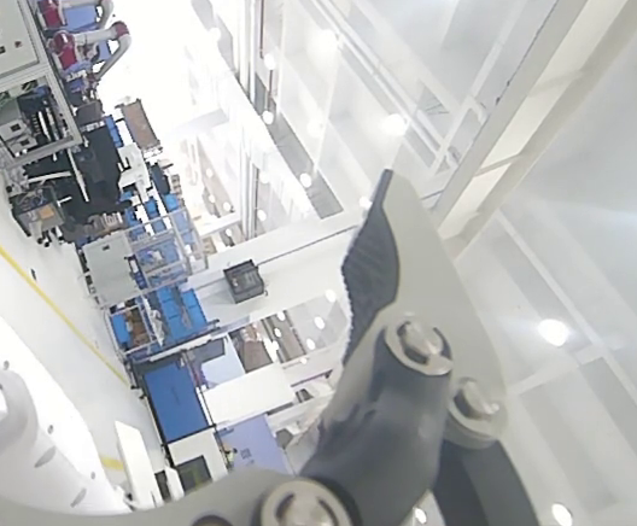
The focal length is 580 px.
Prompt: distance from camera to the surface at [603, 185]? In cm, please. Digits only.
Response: 555.4

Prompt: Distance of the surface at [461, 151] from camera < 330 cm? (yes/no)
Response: no

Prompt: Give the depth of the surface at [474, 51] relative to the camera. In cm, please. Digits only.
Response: 564.0

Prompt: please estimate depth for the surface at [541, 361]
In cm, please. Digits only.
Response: 692.1

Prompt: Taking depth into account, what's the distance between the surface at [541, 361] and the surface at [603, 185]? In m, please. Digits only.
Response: 2.087

